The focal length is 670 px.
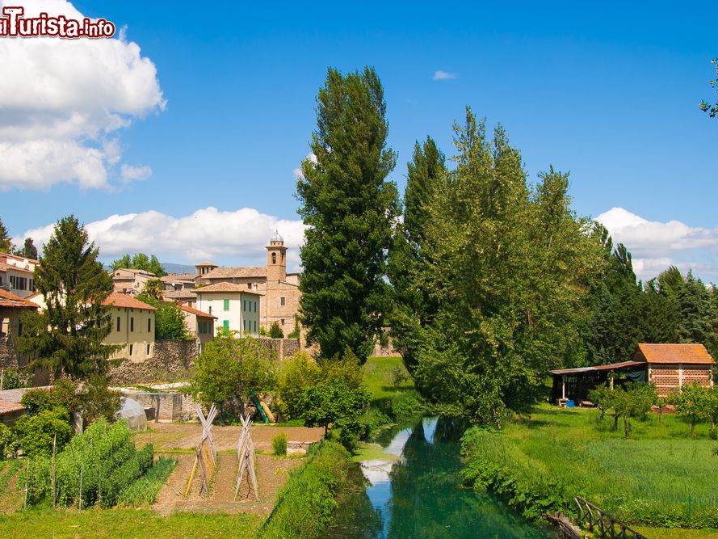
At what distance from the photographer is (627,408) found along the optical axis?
3097cm

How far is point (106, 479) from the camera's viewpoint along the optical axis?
17.8m

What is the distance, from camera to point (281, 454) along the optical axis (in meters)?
24.0

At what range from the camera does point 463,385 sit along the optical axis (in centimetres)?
3053

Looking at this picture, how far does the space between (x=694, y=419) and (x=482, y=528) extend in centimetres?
1793

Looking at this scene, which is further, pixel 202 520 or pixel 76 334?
pixel 76 334

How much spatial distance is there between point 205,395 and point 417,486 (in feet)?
38.8

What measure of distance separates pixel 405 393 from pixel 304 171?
17489mm

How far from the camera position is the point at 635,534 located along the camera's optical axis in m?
14.4

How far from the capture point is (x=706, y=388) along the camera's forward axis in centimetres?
3972

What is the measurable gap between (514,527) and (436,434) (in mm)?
18690

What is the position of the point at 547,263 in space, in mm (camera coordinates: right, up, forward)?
(10375, 314, 36658)

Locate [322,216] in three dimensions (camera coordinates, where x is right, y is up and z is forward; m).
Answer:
(-2.07, 3.00, 37.95)

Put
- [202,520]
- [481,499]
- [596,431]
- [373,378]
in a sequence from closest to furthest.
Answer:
[202,520], [481,499], [596,431], [373,378]

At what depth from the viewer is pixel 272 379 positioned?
110 feet

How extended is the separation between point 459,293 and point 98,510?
2016 centimetres

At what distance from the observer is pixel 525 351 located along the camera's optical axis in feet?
101

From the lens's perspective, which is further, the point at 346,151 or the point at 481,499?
the point at 346,151

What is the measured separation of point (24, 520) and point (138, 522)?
278cm

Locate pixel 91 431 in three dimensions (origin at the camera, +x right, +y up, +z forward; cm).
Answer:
(-855, -519, 2122)

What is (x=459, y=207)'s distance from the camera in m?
33.6

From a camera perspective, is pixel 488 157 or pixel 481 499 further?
pixel 488 157

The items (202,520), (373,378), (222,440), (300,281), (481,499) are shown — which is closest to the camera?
(202,520)
